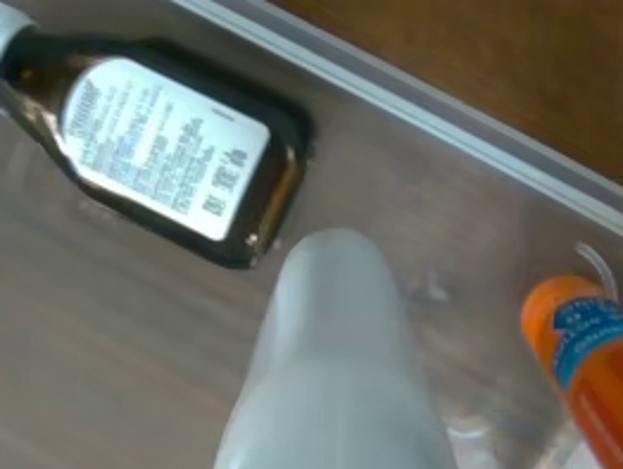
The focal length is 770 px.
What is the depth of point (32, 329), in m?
0.28
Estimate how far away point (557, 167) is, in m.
0.24
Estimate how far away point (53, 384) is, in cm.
28.3
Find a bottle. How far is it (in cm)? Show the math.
Pixel: (177, 141)
Opposite edges: (78, 186), (150, 41)
Apparent size = sqrt((150 - 78)^2 + (186 - 41)^2) = 162 px
Actual size: about 4.7 cm
Distance from the camera = focal length * actual size / apparent size = 770 * 4.7 / 162 = 22.3 cm
